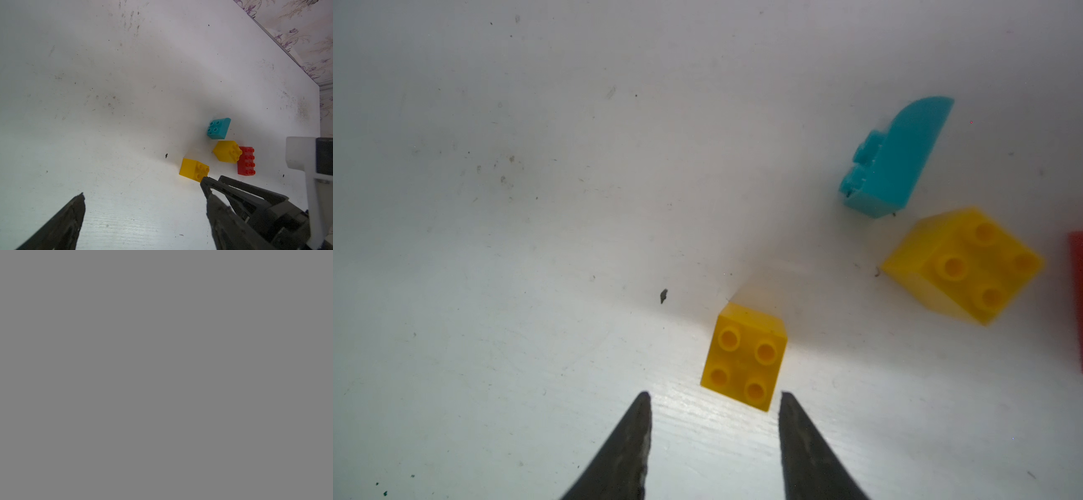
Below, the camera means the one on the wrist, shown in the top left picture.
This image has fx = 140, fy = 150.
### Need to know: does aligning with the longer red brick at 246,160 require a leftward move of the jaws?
No

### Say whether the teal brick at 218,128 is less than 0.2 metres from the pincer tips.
No

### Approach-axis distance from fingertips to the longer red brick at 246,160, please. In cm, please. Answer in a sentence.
Along the gripper's pointing direction, the longer red brick at 246,160 lies ahead of the fingertips by 19.9 centimetres.

